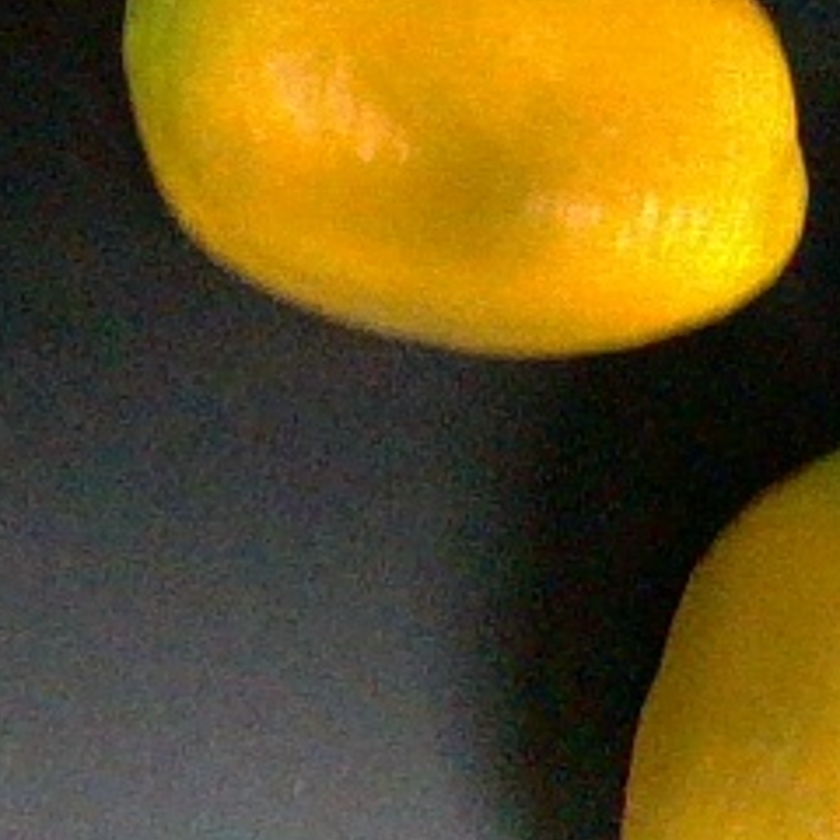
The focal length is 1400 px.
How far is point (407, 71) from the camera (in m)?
0.14
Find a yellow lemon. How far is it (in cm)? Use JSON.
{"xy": [467, 92], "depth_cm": 14.0}
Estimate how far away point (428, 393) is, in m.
0.18
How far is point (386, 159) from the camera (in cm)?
14.1
